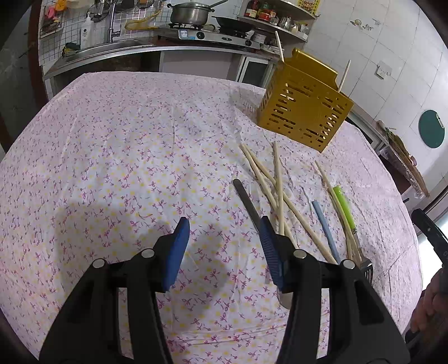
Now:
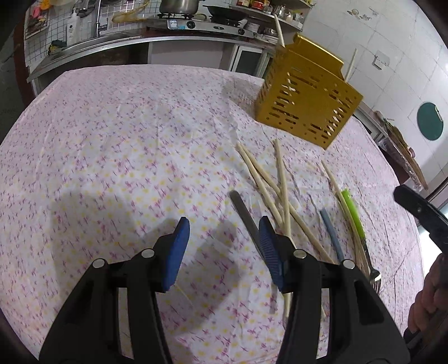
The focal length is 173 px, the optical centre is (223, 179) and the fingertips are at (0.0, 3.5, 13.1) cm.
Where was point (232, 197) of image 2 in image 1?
[235, 184]
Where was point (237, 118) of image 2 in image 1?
[241, 122]
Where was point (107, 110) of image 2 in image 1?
[129, 110]
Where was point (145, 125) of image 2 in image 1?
[163, 124]
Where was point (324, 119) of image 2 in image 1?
[319, 125]
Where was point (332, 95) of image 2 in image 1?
[325, 104]
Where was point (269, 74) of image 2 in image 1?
[270, 85]
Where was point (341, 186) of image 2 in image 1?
[334, 184]
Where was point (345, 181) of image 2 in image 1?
[337, 180]
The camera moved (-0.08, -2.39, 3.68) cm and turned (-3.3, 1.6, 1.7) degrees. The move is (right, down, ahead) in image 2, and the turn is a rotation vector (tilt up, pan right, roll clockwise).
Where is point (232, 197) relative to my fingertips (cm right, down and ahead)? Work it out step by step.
Match in image 1: (235, 184)
Lens distortion: small
With the camera's turn undone = (235, 184) rotated by (3.3, -1.6, -1.7) degrees = (230, 174)
Shift in y = 174 − 197 = -23 px
Pixels from centre = 174 − 179 = -5 px
Depth = (focal length × move down − pixels from centre × move ahead) ÷ shift = (173 × (-2.39) − (-5) × 3.68) ÷ (-23) = (-413.47 − (-18.4)) ÷ (-23) = -395.07 ÷ (-23) = 17.2 cm
Right of the camera = (x − centre x) × depth ÷ focal length = (232 − 223) × 17.2 ÷ 173 = 0.9 cm
Down from the camera = (y − centre y) × depth ÷ focal length = (197 − 179) × 17.2 ÷ 173 = 1.8 cm
Offset = (right, down, depth) − fingertips = (0.9, 1.8, 17.2) − (0.0, 3.5, 13.1) = (0.9, -1.7, 4.1) cm
Between the fingers? no
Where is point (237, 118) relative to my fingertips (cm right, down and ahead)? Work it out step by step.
Match in image 1: (241, 122)
Lens distortion: small
With the camera's turn undone = (241, 122) rotated by (3.3, -1.6, -1.7) degrees = (235, 110)
Shift in y = 110 − 118 = -8 px, too small to triangulate
Depth by eye ≈ 24.9 cm
Right of the camera ≈ 2.1 cm
Down from the camera ≈ -9.2 cm
Offset = (right, down, depth) − fingertips = (2.1, -9.2, 24.9) − (0.0, 3.5, 13.1) = (2.1, -12.7, 11.8) cm
Between the fingers? no
